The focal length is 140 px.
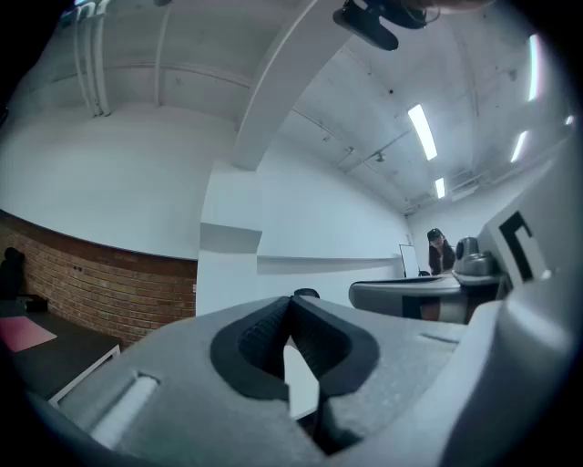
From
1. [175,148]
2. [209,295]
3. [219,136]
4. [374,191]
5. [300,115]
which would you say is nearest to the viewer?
[209,295]

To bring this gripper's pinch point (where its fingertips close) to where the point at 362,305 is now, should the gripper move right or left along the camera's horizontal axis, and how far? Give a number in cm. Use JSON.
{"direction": "right", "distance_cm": 6.1}

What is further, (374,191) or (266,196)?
(374,191)

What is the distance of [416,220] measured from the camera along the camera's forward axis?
3.90 m

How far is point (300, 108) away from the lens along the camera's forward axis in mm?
1403

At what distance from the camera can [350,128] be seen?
1.64m

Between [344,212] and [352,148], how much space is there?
1.09 m

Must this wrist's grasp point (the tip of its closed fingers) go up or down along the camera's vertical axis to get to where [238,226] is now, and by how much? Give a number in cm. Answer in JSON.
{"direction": "up", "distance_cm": 8.6}

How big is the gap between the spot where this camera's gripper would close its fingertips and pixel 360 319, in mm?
54

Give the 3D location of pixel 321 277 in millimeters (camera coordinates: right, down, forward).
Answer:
(341, 535, 1526)

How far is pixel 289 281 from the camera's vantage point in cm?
131.0

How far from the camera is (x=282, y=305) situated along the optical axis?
0.319 ft

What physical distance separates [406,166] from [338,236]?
2.34 m

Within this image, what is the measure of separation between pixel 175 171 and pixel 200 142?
45.0 centimetres

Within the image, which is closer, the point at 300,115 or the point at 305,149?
the point at 300,115

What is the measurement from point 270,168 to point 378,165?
215.0 cm

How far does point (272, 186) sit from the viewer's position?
4.516 ft

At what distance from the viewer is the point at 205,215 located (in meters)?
0.78

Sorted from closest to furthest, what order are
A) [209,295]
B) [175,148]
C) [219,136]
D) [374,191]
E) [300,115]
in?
[209,295] < [175,148] < [219,136] < [300,115] < [374,191]

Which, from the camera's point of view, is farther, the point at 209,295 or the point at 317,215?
the point at 317,215

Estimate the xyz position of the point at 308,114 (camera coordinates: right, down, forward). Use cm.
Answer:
(22.1, -154.6, 148.6)

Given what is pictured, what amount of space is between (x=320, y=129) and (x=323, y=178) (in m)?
0.71

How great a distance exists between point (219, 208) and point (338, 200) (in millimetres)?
1641

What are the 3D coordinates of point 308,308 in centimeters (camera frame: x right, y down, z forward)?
(1.2, 5.4, 8.8)

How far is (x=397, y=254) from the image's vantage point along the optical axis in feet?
8.83

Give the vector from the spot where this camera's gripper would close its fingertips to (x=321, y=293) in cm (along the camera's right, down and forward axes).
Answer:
(32.6, 64.7, 135.4)

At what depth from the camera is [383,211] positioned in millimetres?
2958
